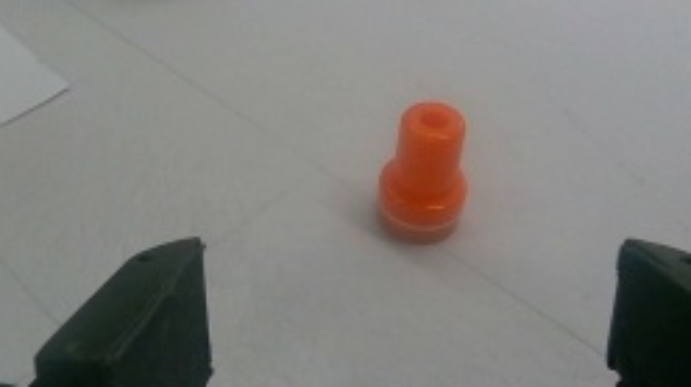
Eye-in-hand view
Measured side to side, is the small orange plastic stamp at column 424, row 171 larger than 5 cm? No
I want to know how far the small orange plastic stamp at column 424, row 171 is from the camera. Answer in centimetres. Roughly 16.7 cm
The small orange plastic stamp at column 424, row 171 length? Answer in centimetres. Roughly 4.1 cm
